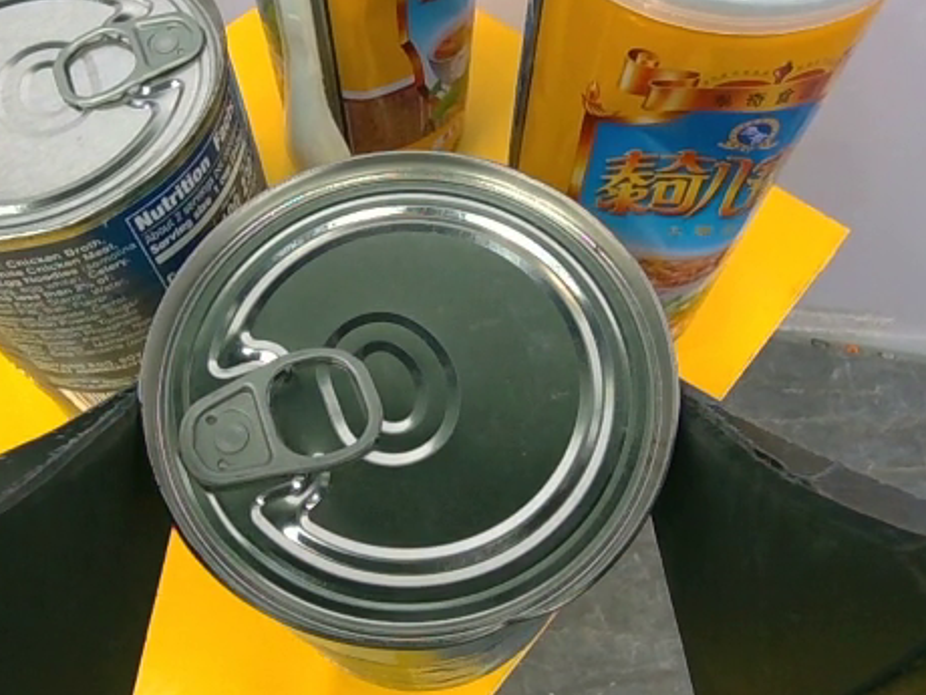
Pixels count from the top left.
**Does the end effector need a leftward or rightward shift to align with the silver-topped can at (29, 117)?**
Left, I think.

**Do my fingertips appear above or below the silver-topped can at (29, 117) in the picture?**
In the picture, the fingertips are below the silver-topped can at (29, 117).

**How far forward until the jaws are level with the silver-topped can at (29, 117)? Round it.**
The silver-topped can at (29, 117) is 0.05 metres ahead.

